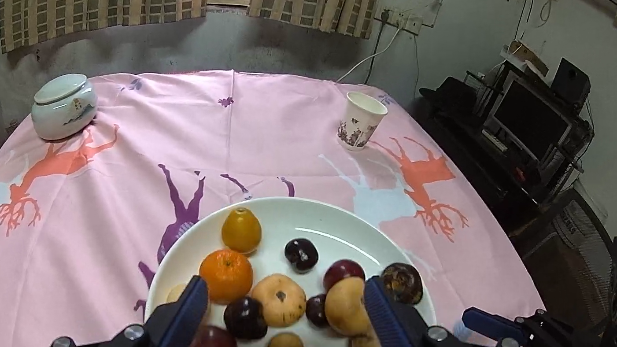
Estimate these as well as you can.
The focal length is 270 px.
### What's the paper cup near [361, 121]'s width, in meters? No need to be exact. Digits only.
0.06

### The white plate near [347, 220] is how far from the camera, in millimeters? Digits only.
289

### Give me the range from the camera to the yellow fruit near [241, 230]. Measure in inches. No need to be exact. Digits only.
9

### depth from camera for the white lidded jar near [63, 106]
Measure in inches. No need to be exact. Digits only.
12

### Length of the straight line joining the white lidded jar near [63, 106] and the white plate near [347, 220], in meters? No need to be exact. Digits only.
0.46

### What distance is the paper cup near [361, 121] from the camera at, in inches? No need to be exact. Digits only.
16

